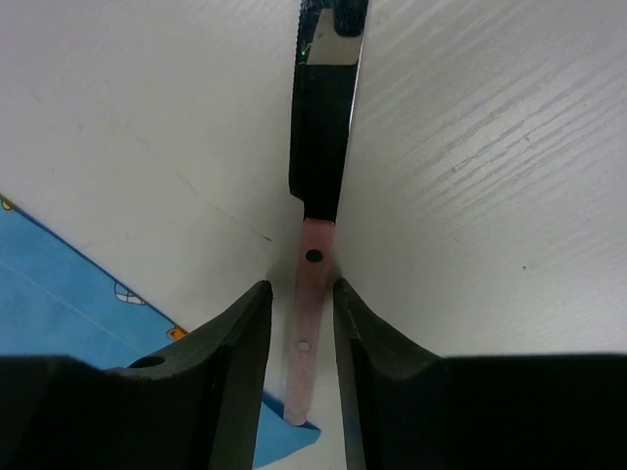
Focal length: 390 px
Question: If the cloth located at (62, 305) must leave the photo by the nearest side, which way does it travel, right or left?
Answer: Left.

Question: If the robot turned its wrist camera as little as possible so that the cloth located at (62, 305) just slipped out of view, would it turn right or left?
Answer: Right.

